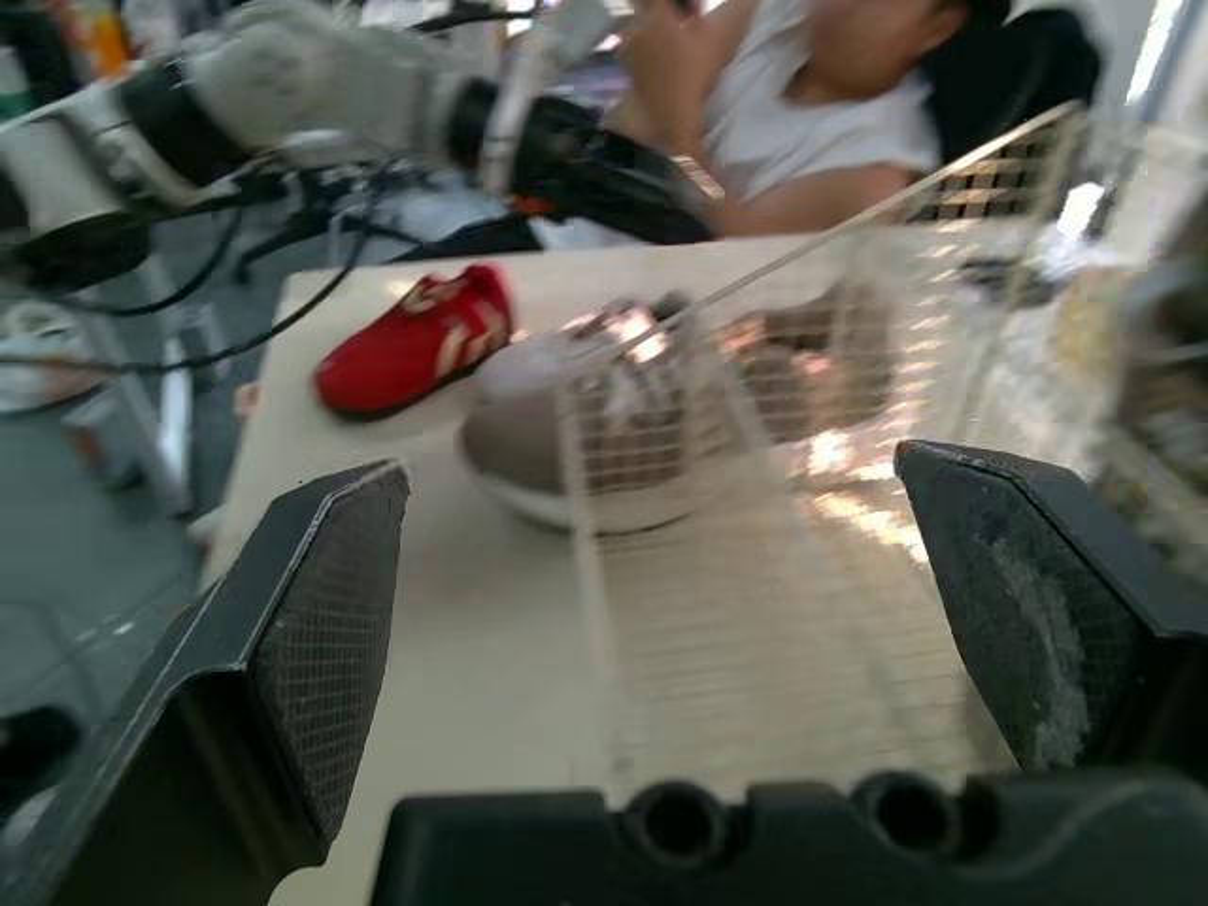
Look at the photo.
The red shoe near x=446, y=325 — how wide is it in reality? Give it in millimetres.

65

